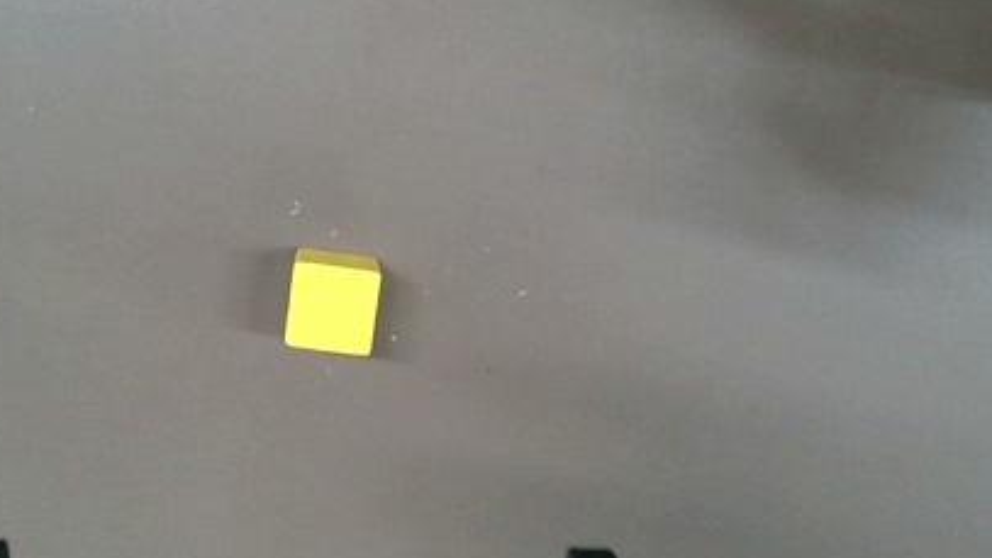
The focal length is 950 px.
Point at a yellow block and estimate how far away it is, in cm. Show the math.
Position in the image: (335, 291)
Edge pixels: (327, 352), (339, 255)
Apparent size = √((339 - 327)² + (352 - 255)²) = 98 px
Actual size ≈ 5.6 cm
Depth = focal length · actual size / apparent size = 950 · 5.6 / 98 = 54.3 cm
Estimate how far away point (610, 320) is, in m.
0.586
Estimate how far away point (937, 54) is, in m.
0.561
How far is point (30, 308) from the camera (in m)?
0.587
